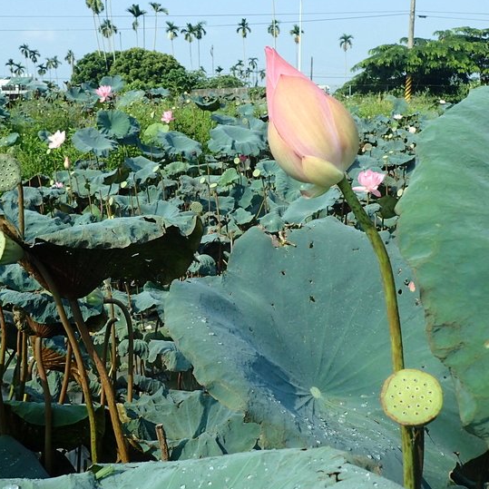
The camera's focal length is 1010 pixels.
* **camera-to-large green lotus leaf at (311, 346) distance:** 151.9 centimeters.
* **Euclidean the green seed pod at (412, 396)–the large green lotus leaf at (311, 346):** 51.0 centimeters.
* **measured depth of the curved flower stem at (396, 335):** 108.9 centimeters.
* **range to the pink lotus flower at (307, 128):** 107.5 centimeters.
